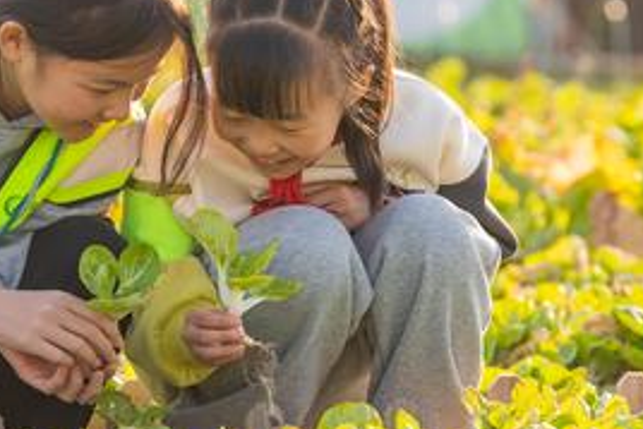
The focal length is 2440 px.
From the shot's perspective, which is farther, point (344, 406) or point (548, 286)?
point (548, 286)

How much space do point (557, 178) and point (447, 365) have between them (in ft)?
7.91

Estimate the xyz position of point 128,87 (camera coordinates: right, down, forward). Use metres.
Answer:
(-0.25, -0.16, 3.16)

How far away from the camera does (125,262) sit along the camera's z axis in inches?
124

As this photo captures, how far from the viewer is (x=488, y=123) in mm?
6265

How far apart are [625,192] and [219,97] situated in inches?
92.0

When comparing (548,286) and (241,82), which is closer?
(241,82)

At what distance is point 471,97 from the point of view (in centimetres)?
775

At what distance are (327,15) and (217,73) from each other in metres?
0.18

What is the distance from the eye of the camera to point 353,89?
3339 mm

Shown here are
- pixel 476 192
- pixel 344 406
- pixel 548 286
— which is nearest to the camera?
pixel 344 406

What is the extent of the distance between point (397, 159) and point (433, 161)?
61 millimetres

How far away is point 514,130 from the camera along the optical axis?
642 cm

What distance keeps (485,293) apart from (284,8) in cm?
49

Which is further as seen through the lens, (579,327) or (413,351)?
(579,327)

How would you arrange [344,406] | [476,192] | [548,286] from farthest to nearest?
[548,286], [476,192], [344,406]

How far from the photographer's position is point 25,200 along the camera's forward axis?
3.34 meters

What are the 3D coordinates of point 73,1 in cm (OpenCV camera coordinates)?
(-32, -27, 311)

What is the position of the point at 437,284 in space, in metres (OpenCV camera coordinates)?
(0.16, 0.09, 3.32)

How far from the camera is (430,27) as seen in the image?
14.1 metres

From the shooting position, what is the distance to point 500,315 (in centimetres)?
410

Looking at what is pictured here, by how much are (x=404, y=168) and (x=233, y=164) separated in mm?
282

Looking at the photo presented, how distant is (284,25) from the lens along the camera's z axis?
128 inches
